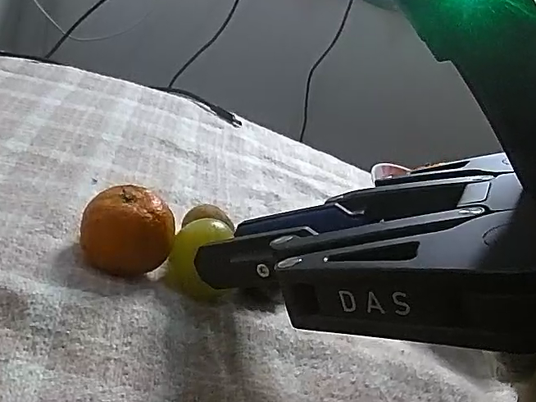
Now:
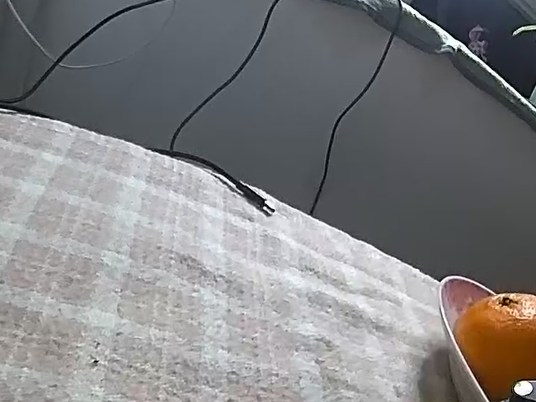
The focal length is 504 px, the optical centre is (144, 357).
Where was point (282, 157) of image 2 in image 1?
[266, 107]
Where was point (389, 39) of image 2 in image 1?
[350, 0]
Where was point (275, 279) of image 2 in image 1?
[236, 159]
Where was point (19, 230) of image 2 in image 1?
[44, 121]
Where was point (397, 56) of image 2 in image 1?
[358, 13]
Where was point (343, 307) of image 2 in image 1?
[293, 179]
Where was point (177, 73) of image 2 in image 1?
[169, 40]
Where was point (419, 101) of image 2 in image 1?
[383, 51]
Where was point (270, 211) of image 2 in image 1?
[238, 124]
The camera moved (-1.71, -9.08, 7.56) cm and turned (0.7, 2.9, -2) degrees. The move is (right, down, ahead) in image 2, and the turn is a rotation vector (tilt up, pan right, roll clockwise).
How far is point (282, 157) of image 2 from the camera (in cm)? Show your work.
In image 1: (266, 107)
Lens distortion: too large to triangulate
Depth: about 55.8 cm
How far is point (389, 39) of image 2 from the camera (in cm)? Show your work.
In image 1: (350, 0)
Lens distortion: too large to triangulate
Depth: about 42.9 cm
